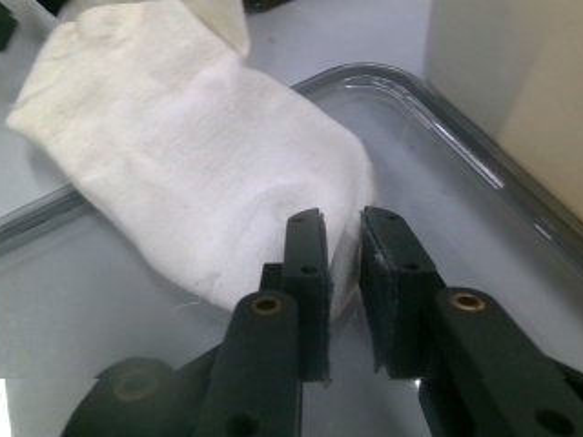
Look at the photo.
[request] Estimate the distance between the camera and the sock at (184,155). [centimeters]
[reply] The image puts the sock at (184,155) at a depth of 12.9 cm.
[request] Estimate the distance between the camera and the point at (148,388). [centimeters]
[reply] The image puts the point at (148,388) at a depth of 5.6 cm.
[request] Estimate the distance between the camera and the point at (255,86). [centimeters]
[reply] The image puts the point at (255,86) at a depth of 14.1 cm.
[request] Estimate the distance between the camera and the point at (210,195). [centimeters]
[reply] The image puts the point at (210,195) at a depth of 11.9 cm.
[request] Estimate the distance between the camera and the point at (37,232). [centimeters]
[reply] The image puts the point at (37,232) at a depth of 14.4 cm.
